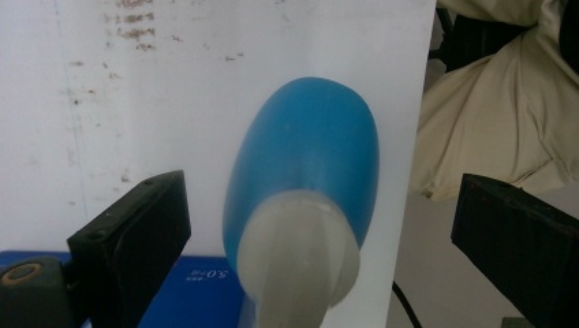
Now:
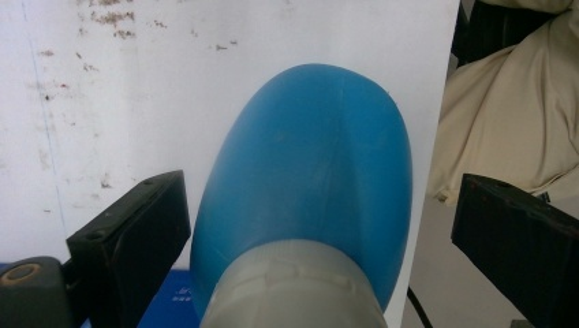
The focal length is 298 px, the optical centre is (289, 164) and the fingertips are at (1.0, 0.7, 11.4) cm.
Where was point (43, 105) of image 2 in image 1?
[72, 109]
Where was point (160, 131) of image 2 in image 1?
[174, 132]
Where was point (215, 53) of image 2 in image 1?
[223, 64]
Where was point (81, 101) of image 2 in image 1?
[105, 105]
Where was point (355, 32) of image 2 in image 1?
[345, 46]
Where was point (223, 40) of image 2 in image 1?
[231, 52]
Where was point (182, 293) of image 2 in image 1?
[194, 274]
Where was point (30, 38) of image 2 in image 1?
[63, 51]
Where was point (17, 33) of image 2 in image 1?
[53, 46]
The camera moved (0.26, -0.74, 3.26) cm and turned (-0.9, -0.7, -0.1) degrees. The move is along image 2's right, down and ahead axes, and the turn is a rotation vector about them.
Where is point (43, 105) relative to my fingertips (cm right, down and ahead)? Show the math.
Same point in image 1: (72, 109)
Lens distortion: small
Without the rotation = (72, 109) rotated by (0.9, 0.7, 0.1) degrees = (77, 104)
Parallax in x = 77 - 43 = 34 px
Pixels from centre = 77 - 289 = -212 px
Depth = (focal length × move right - pixels from centre × move ahead) / parallax = (298 × 0.26 - (-212) × 3.26) / 34 = (77.48 - (-691.12)) / 34 = 768.6 / 34 = 22.6 cm
Right of the camera ≈ -19.0 cm
Down from the camera ≈ -4.5 cm
From the fingertips = (right, down, depth) - fingertips = (-19.0, -4.5, 22.6) - (1.0, 0.7, 11.4) = (-20.0, -5.2, 11.2) cm
Between the fingers? no
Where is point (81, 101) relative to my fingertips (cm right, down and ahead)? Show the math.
Same point in image 1: (105, 105)
Lens distortion: small
Without the rotation = (105, 105) rotated by (0.9, 0.7, 0.1) degrees = (110, 100)
Parallax in x = 110 - 81 = 29 px
Pixels from centre = 110 - 289 = -179 px
Depth = (focal length × move right - pixels from centre × move ahead) / parallax = (298 × 0.26 - (-179) × 3.26) / 29 = (77.48 - (-583.54)) / 29 = 661.02 / 29 = 22.8 cm
Right of the camera ≈ -16.2 cm
Down from the camera ≈ -4.9 cm
From the fingertips = (right, down, depth) - fingertips = (-16.2, -4.9, 22.8) - (1.0, 0.7, 11.4) = (-17.2, -5.6, 11.4) cm
Between the fingers? no
